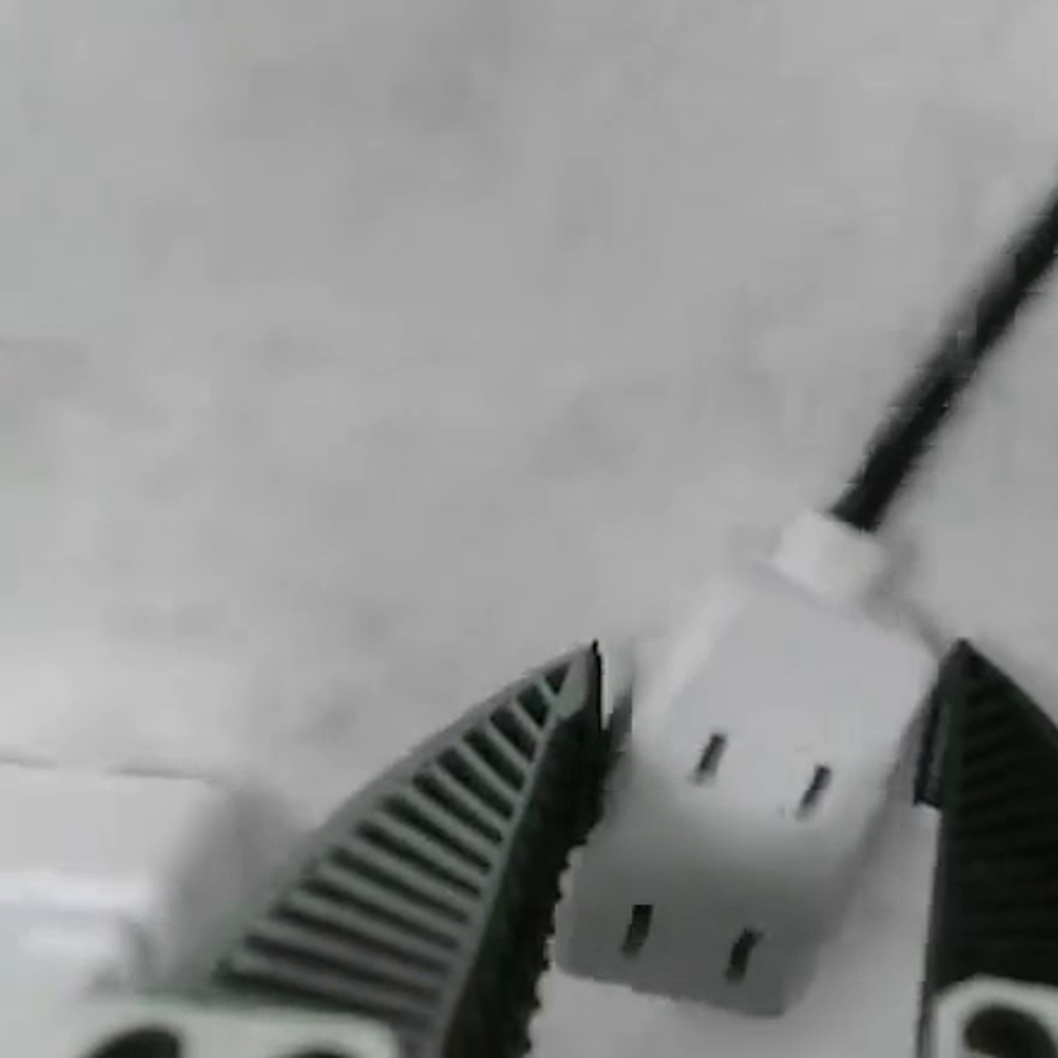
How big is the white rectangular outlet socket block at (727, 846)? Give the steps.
Physical size ≈ 5.0 cm
Endpoints: (674, 997), (821, 587)
Size in pixels = sqrt((821 - 674)^2 + (997 - 587)^2) = 436 px
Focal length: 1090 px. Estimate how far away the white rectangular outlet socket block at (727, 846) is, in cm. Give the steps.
Distance from the camera = focal length * physical size / size in pixels = 1090 * 5.0 / 436 = 12.5 cm
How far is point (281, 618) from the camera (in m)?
0.125
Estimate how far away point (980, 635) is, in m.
0.124
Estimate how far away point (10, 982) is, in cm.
11.9
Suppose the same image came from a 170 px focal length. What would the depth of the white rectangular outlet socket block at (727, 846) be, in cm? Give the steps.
Distance from the camera = focal length * physical size / size in pixels = 170 * 5.0 / 436 = 1.9 cm
